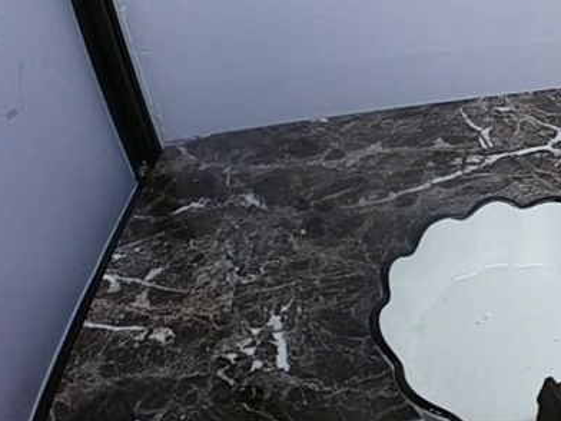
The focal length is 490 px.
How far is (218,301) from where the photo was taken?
0.951 ft

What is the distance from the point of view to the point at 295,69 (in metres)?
0.454

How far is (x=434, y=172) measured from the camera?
1.134 ft

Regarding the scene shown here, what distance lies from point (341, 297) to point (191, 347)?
89mm

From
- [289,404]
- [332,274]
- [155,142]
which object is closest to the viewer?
[289,404]

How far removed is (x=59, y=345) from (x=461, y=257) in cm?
28.7

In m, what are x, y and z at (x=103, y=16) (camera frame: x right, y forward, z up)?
(-0.169, 0.416, 0.177)

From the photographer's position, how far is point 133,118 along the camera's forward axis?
0.478 meters

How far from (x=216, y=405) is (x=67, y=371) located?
0.326 feet

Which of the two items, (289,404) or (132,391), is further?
(132,391)

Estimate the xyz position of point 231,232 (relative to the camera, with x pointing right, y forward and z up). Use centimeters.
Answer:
(-3.4, 34.0, -1.5)

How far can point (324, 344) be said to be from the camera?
0.249m

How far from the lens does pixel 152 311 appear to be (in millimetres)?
294

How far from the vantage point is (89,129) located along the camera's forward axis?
430 millimetres

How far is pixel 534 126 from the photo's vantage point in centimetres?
36.3

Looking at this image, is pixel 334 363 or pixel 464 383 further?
pixel 334 363

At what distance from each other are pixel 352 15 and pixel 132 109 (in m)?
0.235

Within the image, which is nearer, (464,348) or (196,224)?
(464,348)

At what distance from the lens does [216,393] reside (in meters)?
0.238

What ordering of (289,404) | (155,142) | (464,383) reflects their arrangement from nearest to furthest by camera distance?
(464,383)
(289,404)
(155,142)

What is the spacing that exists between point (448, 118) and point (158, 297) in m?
0.277

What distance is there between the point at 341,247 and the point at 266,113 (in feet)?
0.727

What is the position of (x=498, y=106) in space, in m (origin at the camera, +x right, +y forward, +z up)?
(0.195, 0.402, 0.091)
